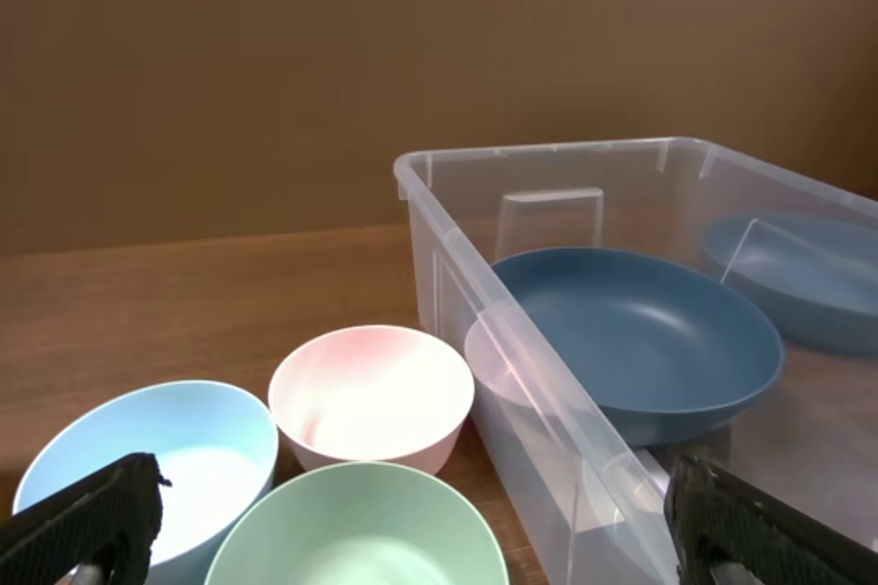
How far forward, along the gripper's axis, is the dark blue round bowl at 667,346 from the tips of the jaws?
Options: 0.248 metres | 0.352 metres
0.248 metres
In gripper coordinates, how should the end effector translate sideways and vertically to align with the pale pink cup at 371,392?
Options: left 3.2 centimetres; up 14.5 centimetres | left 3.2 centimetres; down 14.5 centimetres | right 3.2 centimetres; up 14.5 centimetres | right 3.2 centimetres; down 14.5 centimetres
left 3.2 centimetres; down 14.5 centimetres
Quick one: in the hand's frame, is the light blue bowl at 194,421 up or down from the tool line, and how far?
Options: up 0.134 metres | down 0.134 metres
down 0.134 metres
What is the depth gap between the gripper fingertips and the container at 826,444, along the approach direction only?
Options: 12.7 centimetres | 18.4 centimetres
18.4 centimetres
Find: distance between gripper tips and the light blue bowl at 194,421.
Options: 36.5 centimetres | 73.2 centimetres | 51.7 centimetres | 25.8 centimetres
25.8 centimetres
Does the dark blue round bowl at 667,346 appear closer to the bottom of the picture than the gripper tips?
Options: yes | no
no
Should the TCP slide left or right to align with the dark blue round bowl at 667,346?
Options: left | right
right
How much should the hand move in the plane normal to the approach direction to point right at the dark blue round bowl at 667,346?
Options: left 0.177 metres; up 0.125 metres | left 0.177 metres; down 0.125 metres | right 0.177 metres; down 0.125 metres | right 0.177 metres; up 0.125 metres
right 0.177 metres; down 0.125 metres
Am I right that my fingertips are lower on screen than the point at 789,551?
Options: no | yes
no
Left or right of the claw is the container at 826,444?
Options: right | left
right
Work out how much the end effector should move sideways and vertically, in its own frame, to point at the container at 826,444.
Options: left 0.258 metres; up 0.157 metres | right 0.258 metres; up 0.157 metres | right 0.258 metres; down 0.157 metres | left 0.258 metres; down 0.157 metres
right 0.258 metres; down 0.157 metres
